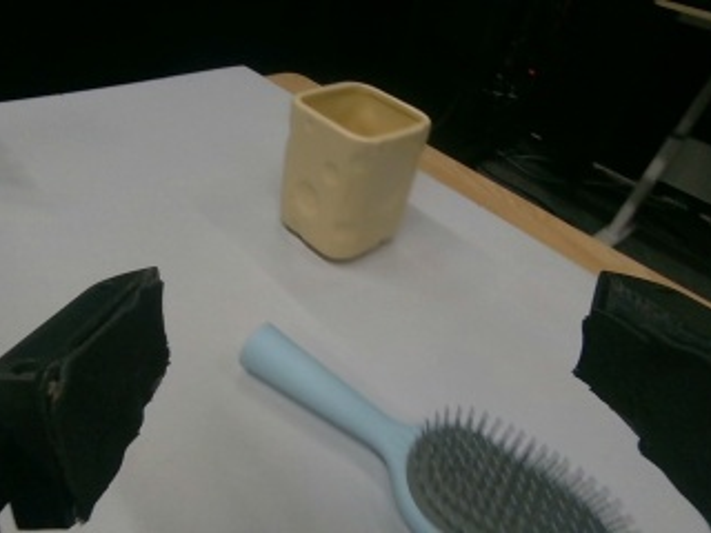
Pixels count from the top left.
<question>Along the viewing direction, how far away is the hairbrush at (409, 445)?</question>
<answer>From where the picture was taken, the hairbrush at (409, 445) is about 0.26 m away.</answer>
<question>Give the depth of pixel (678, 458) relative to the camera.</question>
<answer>The photo places pixel (678, 458) at a depth of 0.07 m.</answer>
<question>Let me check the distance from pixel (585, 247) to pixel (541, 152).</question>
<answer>distance from pixel (585, 247) to pixel (541, 152) is roughly 1.85 m</answer>
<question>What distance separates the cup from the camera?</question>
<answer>In this image, the depth of the cup is roughly 0.33 m.</answer>
